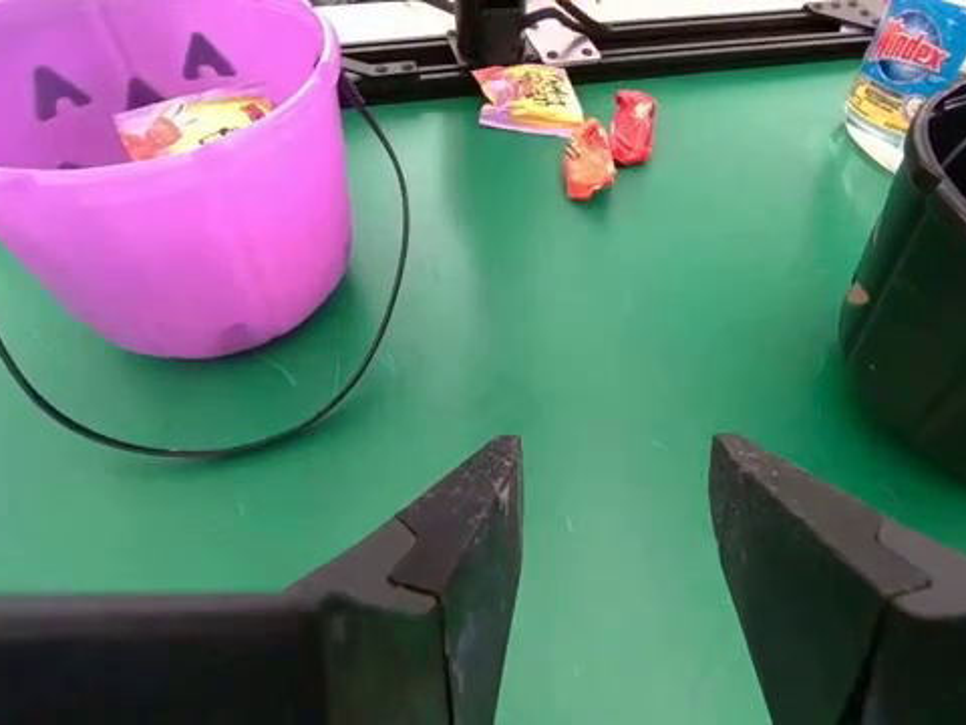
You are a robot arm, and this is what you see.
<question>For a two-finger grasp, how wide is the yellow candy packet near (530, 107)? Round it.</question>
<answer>0.07 meters</answer>
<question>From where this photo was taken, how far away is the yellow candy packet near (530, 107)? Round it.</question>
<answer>0.49 meters</answer>
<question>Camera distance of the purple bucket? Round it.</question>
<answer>0.26 meters</answer>
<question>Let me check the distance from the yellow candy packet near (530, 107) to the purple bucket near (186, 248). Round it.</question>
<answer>0.30 meters</answer>
